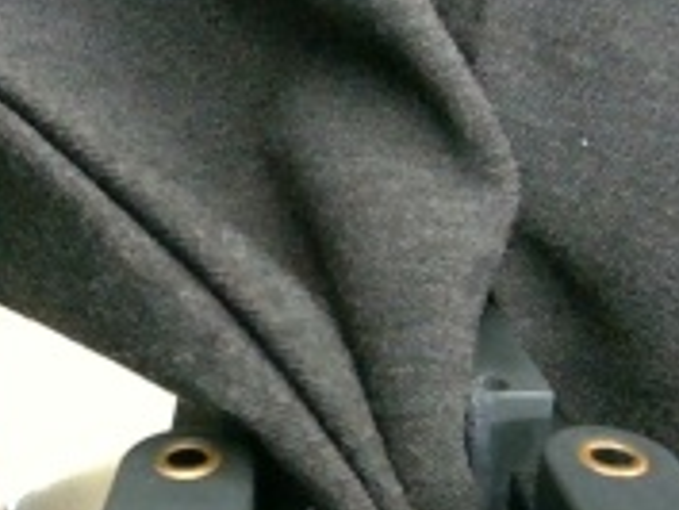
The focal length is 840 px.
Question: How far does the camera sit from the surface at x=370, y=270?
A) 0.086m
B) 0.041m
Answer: A) 0.086m

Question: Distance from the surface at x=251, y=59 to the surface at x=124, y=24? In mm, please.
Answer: 15mm.

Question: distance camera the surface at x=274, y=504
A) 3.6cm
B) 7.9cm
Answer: B) 7.9cm

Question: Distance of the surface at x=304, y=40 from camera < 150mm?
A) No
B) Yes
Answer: B) Yes

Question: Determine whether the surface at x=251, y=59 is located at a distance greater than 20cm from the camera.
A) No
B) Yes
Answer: A) No

